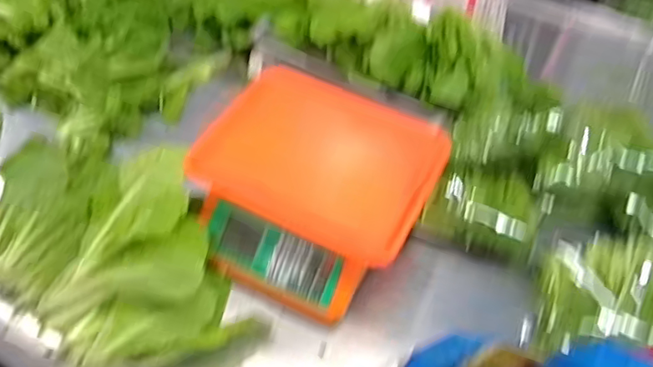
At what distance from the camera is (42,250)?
0.726 meters

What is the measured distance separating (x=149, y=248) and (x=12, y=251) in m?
0.195

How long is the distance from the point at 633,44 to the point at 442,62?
1.604ft

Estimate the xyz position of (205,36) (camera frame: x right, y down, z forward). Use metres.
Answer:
(-0.220, -0.269, 1.043)

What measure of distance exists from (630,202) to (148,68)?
75.6cm

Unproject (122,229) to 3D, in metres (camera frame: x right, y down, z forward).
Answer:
(-0.244, 0.055, 0.684)

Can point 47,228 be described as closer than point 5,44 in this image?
Yes

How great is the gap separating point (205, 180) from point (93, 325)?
0.221 m

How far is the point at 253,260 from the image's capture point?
29.00 inches

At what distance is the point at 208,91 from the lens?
40.11 inches

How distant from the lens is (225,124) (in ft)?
2.488

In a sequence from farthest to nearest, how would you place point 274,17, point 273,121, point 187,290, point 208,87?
point 208,87 > point 274,17 > point 273,121 > point 187,290

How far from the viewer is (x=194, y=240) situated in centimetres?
67.5

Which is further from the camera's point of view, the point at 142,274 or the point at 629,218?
the point at 629,218

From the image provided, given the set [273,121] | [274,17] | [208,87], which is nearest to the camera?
[273,121]

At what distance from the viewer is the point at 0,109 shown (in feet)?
3.033

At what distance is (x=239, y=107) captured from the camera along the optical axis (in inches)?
30.04

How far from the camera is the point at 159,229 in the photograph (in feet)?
2.223

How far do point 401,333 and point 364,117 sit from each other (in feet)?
0.921

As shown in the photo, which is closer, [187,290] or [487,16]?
[187,290]

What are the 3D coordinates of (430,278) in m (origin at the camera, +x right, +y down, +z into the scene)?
(0.141, 0.129, 0.776)

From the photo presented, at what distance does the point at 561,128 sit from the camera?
0.771 metres

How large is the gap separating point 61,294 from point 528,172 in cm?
61.6
